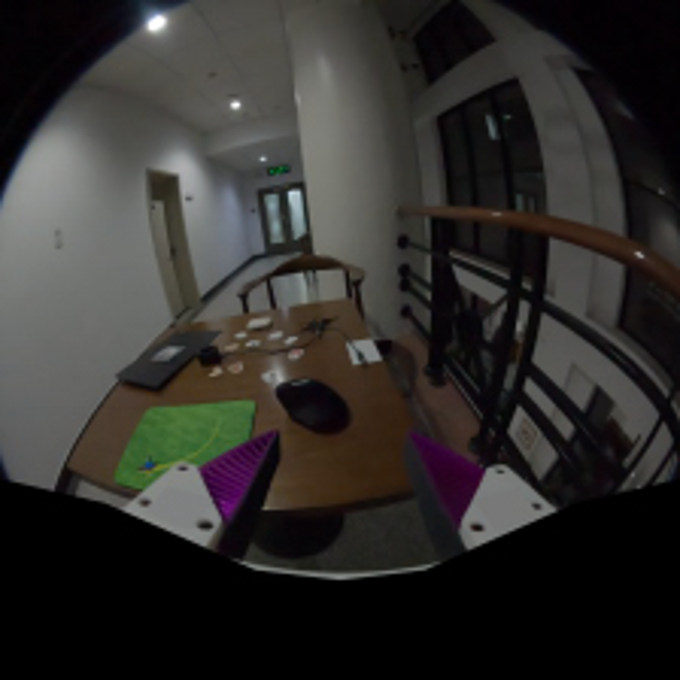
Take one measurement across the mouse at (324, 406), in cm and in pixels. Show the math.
Actual span ≈ 9.6 cm
Edges: (283, 406), (347, 406)
Apparent span = 347 - 283 = 64 px
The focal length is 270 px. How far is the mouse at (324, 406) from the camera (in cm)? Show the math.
Depth = focal length * actual span / apparent span = 270 * 9.6 / 64 = 40.5 cm
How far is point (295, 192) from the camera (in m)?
6.059
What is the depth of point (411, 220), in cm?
156.6
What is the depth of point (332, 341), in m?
0.634
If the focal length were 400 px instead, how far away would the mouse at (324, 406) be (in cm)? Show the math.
Depth = focal length * actual span / apparent span = 400 * 9.6 / 64 = 60.0 cm
